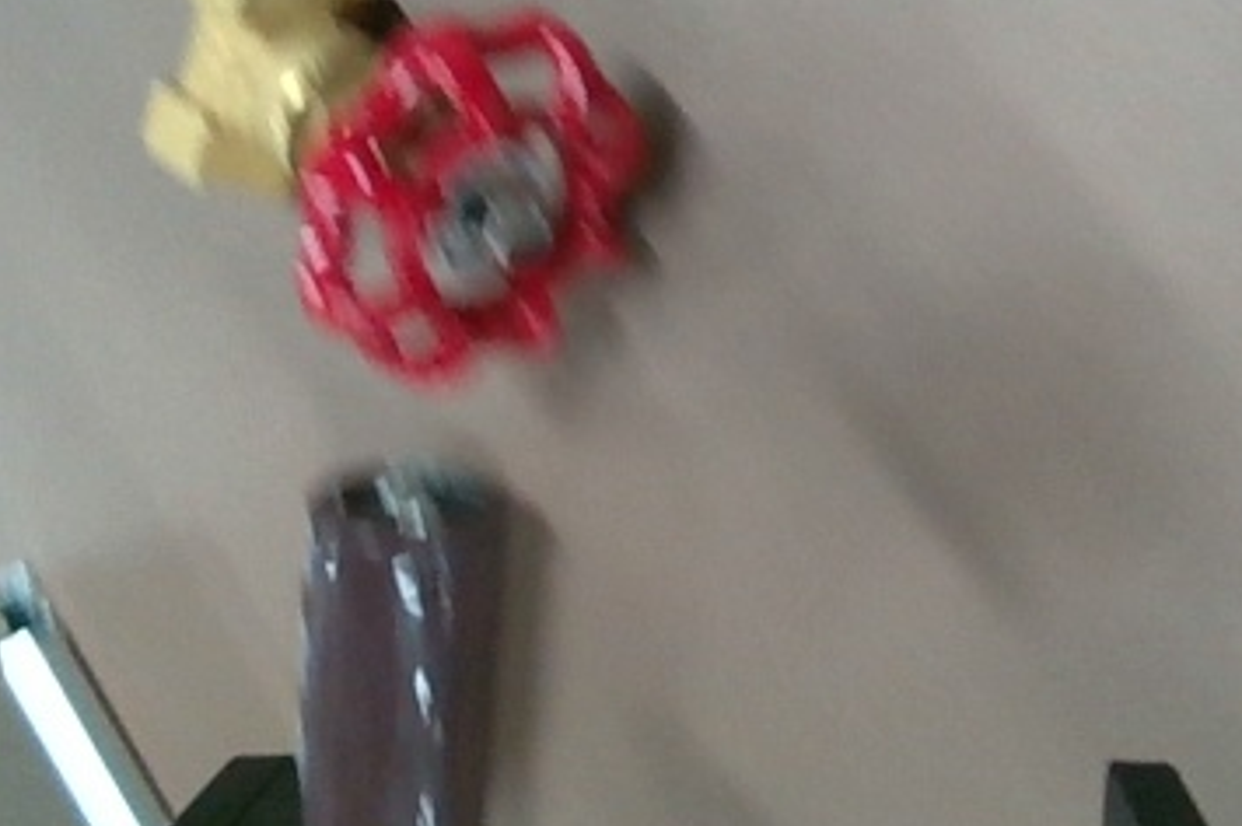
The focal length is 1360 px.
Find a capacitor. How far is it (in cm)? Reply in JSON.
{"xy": [397, 677], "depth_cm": 20.3}
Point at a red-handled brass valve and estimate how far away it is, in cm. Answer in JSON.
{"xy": [456, 187], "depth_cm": 16.6}
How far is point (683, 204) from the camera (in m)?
0.198
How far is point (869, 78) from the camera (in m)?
0.185
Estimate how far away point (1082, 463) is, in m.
0.185
